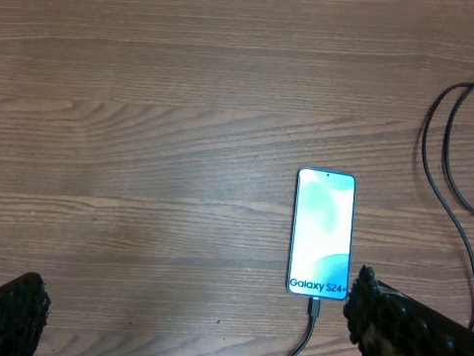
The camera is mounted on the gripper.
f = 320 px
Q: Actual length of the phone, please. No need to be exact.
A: It comes to about 155 millimeters.
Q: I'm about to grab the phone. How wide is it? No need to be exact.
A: The phone: about 75 millimeters.
